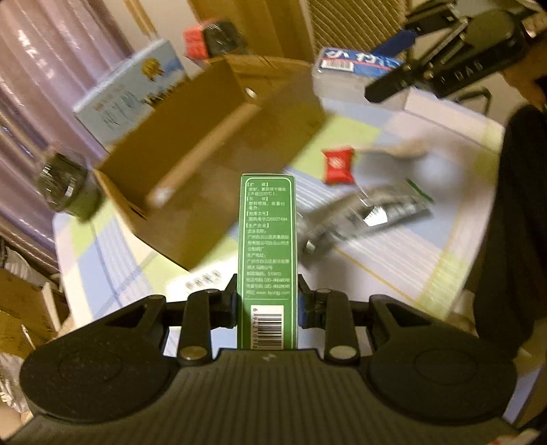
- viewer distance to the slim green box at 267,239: 12.4 centimeters
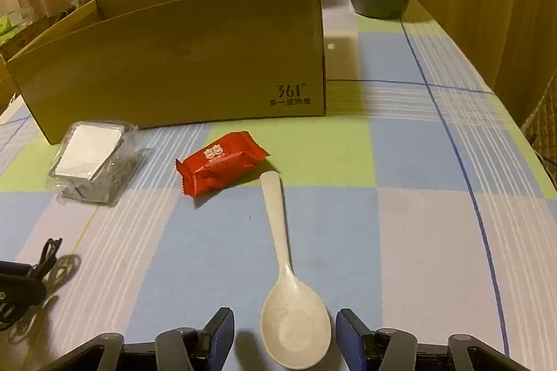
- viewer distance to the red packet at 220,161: 24.3 centimeters
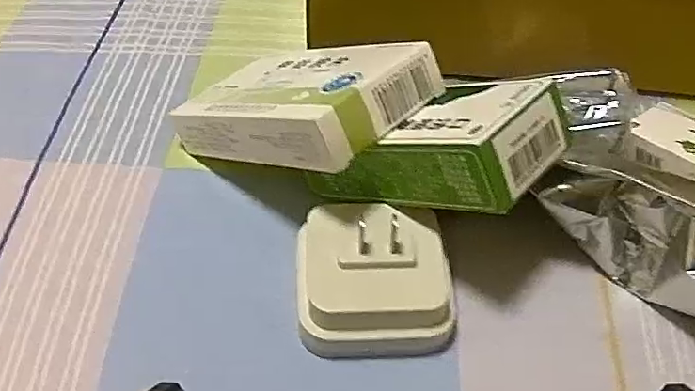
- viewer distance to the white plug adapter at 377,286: 27.3 centimeters
